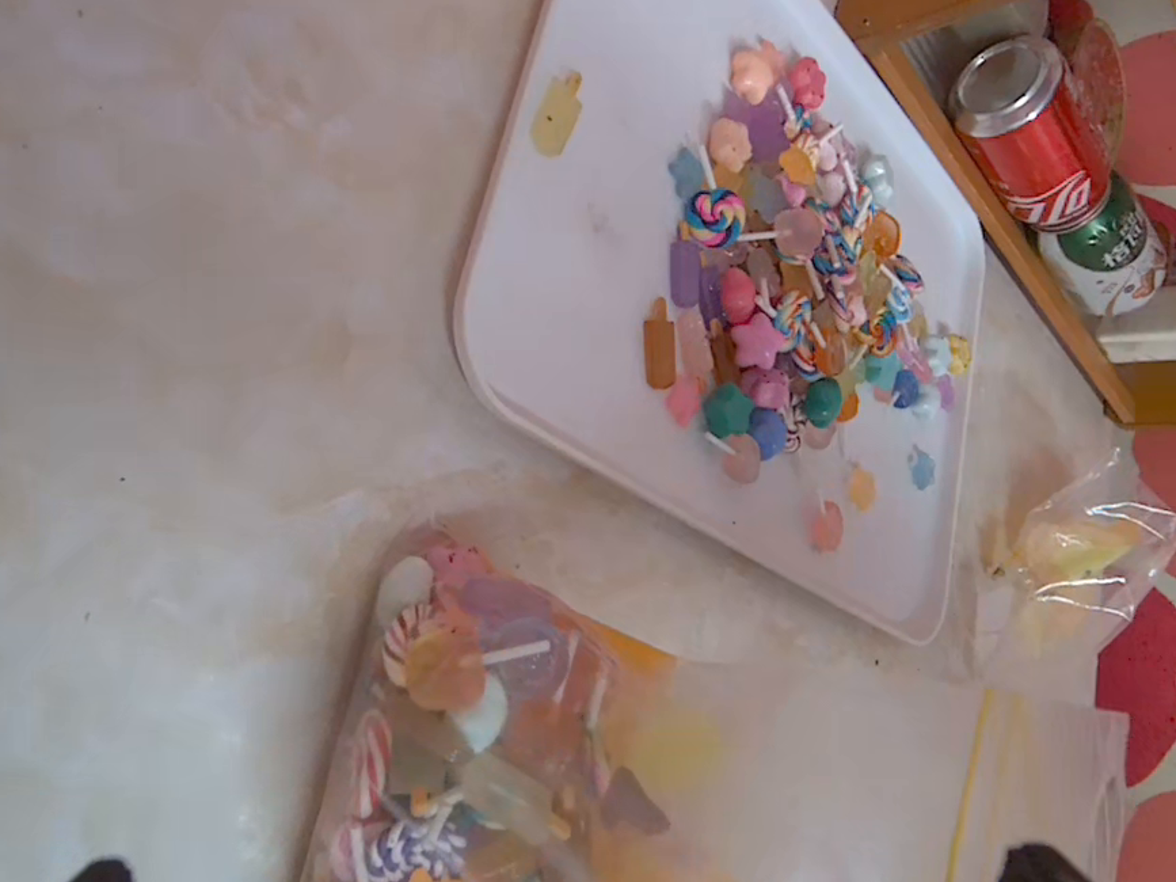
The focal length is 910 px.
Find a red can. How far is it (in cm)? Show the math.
Location: (1046, 162)
Edges: (987, 49), (1075, 226)
Apparent span = sqrt((1075 - 987)^2 + (226 - 49)^2) = 198 px
True span: about 12.2 cm
Distance from the camera = focal length * true span / apparent span = 910 * 12.2 / 198 = 56.1 cm
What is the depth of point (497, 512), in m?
0.33
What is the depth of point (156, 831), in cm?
24.4
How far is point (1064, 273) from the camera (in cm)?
63.5
